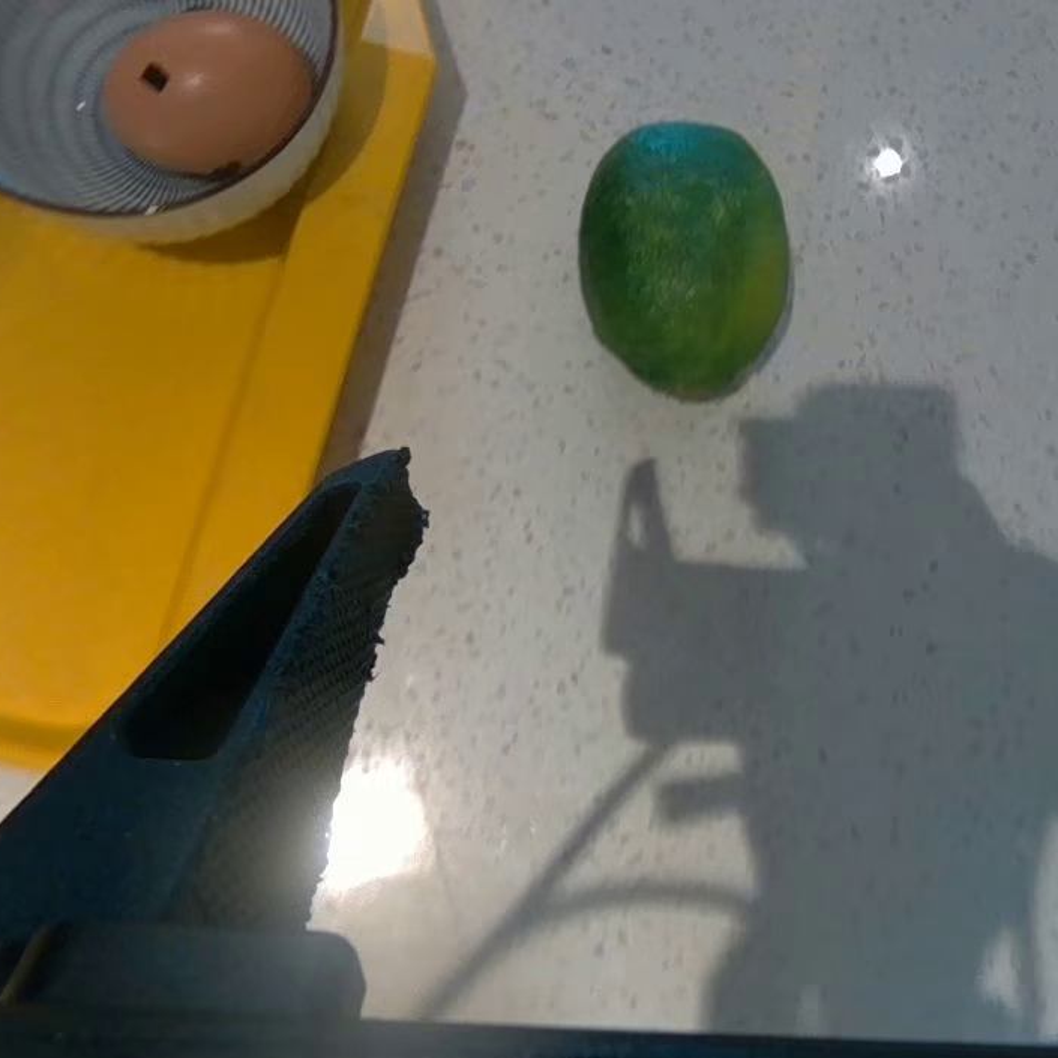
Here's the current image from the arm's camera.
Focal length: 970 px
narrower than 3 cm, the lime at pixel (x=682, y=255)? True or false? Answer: False.
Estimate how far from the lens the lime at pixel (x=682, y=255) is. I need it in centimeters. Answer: Approx. 27.3 cm.
